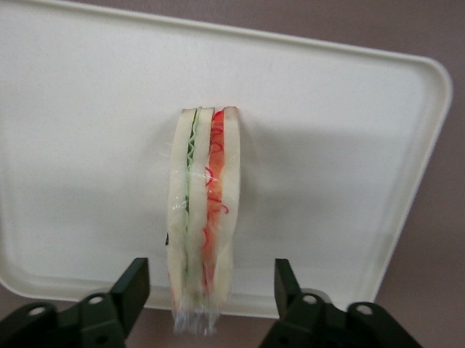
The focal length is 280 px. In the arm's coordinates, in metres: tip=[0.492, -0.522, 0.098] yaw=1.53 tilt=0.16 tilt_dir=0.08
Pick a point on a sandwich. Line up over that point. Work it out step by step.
Sandwich: pixel (202, 217)
Where the gripper would land: (214, 261)
Gap right in the image ≈ -0.008 m
Gap up in the image ≈ 0.020 m
Image right, in the arm's axes = (cos(yaw), sin(yaw)) = (cos(1.53), sin(1.53)) = (0.041, 0.999)
Image up, in the arm's axes = (-sin(yaw), cos(yaw)) = (-0.999, 0.041)
Move = gap right × image right + gap up × image up = -0.008 × (0.041, 0.999) + 0.020 × (-0.999, 0.041) = (-0.020, -0.007) m
Goal = tip + move = (0.492, -0.522) + (-0.020, -0.007) = (0.472, -0.529) m
Distance to move = √((-0.020)² + (-0.007)²) = 0.021 m
Lined up already (within 0.02 m)? 0.021 ≥ 0.02, so no
